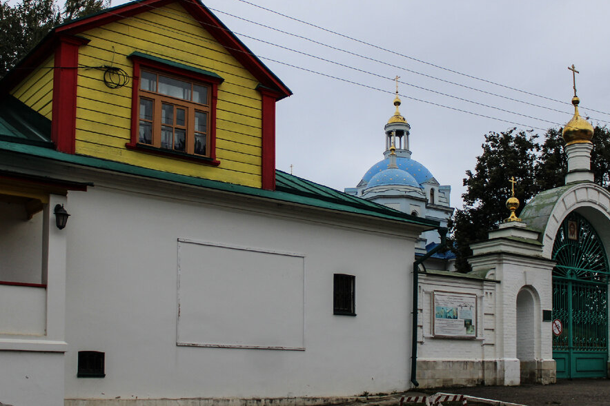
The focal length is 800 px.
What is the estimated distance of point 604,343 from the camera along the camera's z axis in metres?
21.7

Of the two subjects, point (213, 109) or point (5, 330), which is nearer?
point (5, 330)

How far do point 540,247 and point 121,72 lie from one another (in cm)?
1150

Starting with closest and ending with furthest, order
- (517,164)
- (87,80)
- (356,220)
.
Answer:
1. (87,80)
2. (356,220)
3. (517,164)

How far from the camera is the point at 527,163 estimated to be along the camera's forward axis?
3831 centimetres

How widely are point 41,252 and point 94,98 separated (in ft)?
8.80

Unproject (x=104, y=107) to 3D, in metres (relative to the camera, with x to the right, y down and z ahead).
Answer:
(-3.17, -1.52, 12.59)

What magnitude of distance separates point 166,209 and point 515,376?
9891 mm

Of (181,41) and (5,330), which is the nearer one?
(5,330)

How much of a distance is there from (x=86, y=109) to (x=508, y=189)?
28450 millimetres

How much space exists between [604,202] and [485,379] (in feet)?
21.6

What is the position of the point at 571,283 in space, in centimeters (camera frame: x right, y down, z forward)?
(697, 211, 2086)

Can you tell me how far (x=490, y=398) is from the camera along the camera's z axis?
15.7 meters

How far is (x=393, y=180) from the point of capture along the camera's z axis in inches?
2141

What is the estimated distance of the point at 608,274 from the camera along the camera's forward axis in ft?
72.0

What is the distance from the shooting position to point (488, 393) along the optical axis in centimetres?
1632

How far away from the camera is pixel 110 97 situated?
41.6 feet

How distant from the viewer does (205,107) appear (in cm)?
1384

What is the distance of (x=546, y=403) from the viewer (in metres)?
14.7

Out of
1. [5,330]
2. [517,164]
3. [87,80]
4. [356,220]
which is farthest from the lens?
[517,164]

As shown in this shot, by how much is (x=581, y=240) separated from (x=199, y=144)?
40.5 ft

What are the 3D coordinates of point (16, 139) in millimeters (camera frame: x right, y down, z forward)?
(-4259, -940, 11782)

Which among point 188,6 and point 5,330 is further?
point 188,6
